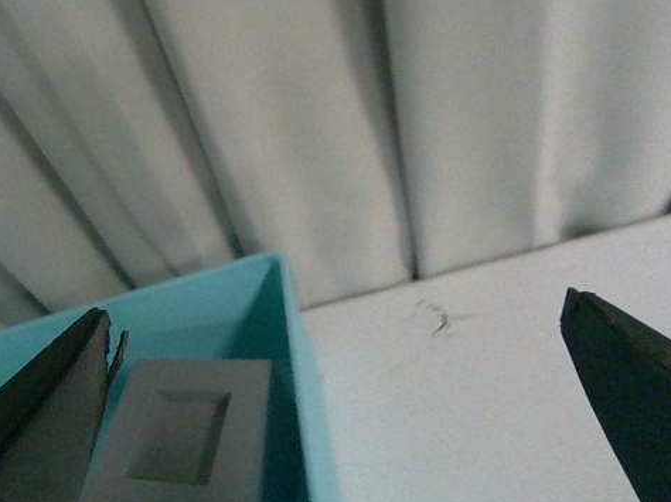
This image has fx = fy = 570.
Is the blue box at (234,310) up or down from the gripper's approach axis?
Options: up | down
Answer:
down
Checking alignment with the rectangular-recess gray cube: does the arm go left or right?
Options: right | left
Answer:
left
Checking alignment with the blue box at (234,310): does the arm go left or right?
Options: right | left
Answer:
left
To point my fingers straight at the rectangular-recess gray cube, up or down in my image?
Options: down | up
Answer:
down
